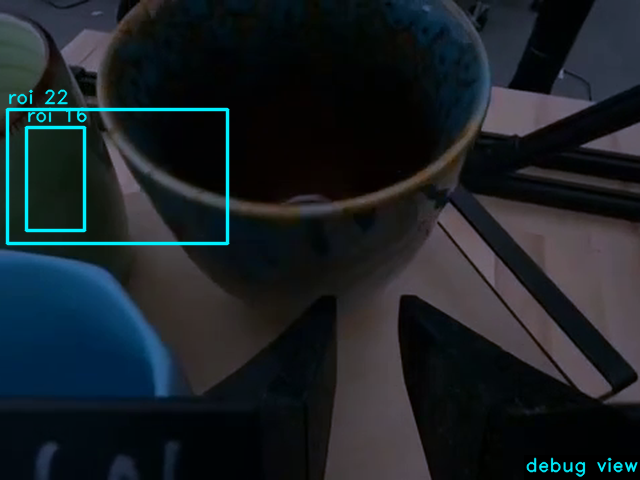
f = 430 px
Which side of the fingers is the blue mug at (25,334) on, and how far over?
3.5 inches to the left
